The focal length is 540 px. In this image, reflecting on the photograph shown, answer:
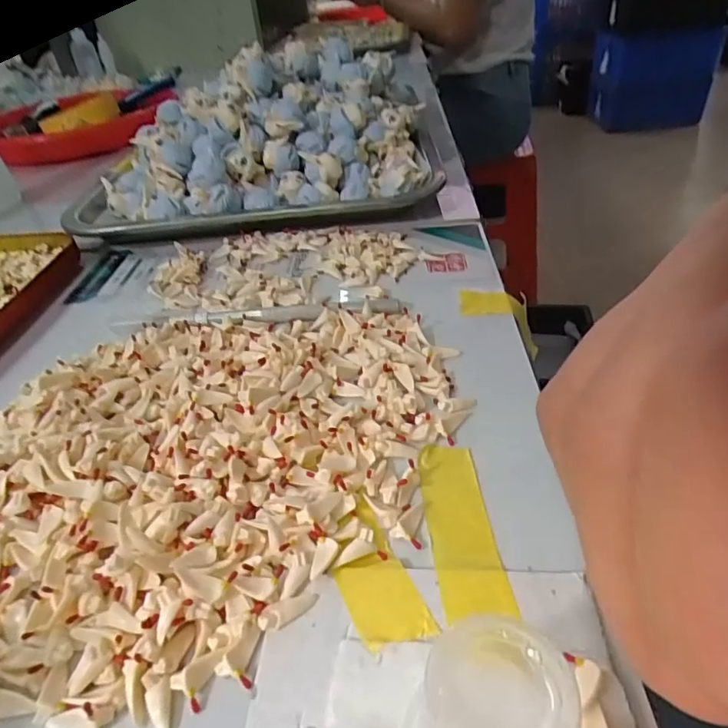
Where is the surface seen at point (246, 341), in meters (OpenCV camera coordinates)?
(-0.055, -0.011, 0.251)

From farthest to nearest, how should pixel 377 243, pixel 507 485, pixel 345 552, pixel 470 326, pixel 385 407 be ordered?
pixel 377 243 > pixel 470 326 > pixel 385 407 > pixel 507 485 > pixel 345 552

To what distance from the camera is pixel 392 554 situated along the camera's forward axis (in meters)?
0.17

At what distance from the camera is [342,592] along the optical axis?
15.5 cm

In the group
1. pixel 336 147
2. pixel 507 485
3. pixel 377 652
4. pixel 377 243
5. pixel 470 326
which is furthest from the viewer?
pixel 336 147

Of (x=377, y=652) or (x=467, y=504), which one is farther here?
(x=467, y=504)

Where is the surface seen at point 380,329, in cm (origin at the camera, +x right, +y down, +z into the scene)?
(0.8, -1.6, 25.1)

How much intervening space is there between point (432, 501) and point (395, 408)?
1.65 inches

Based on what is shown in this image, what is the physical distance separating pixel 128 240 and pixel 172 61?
0.83m

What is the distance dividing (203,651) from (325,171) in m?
0.29

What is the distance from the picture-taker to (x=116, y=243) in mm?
371

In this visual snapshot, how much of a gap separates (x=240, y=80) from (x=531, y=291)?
161.8cm

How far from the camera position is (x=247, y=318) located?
0.27 m

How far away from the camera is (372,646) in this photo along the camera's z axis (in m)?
0.14

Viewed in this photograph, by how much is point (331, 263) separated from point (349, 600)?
208 mm

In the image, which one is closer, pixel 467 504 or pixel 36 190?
pixel 467 504

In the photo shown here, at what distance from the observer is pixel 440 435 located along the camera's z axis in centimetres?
20.2

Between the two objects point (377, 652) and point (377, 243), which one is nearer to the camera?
point (377, 652)

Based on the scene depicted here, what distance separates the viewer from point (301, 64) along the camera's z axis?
1.400ft

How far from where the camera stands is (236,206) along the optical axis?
353mm

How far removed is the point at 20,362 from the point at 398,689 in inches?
11.14

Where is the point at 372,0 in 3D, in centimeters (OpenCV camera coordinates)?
(2.2, -90.2, 133.5)

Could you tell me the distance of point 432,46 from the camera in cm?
121.6
